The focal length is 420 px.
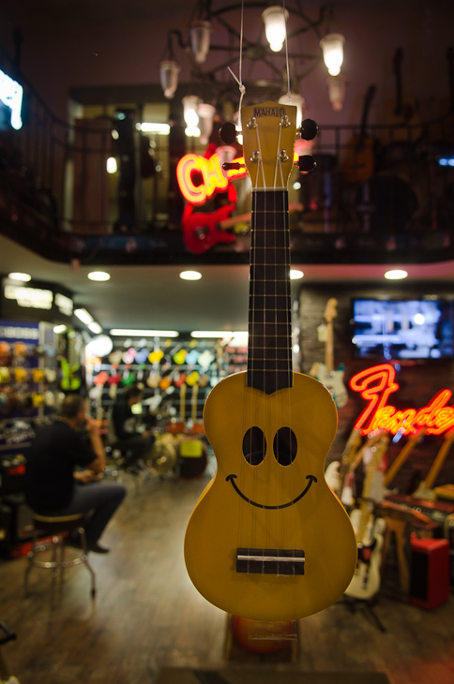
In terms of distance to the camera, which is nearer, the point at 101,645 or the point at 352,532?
the point at 352,532

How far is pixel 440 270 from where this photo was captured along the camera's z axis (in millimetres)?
4590

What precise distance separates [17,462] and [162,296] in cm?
276

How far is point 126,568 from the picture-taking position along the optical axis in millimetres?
4262

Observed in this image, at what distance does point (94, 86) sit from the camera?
7.28ft

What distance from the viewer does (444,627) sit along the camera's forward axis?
10.8ft

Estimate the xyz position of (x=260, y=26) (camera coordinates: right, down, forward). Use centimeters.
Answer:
(15, -139, 187)

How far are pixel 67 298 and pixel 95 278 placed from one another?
1.65 metres

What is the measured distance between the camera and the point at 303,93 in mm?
2561

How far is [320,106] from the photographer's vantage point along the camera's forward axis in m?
2.63

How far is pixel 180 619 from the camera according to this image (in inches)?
132

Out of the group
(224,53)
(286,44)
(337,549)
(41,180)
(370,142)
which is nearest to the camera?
(337,549)

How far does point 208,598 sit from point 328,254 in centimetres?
396

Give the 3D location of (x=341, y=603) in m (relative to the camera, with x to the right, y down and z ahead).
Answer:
(0.98, 2.23, 3.60)

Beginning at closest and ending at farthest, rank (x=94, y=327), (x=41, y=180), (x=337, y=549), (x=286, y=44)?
(x=337, y=549) → (x=286, y=44) → (x=41, y=180) → (x=94, y=327)

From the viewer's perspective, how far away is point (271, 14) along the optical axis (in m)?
1.64

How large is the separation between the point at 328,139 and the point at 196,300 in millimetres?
3089

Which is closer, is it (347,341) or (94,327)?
(347,341)

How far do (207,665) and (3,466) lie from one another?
119 inches

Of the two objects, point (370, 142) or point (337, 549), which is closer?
point (337, 549)

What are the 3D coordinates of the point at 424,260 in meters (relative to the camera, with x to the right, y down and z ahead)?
(1.97, -0.81, 4.23)

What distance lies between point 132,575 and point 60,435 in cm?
175

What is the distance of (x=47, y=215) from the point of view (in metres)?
4.89
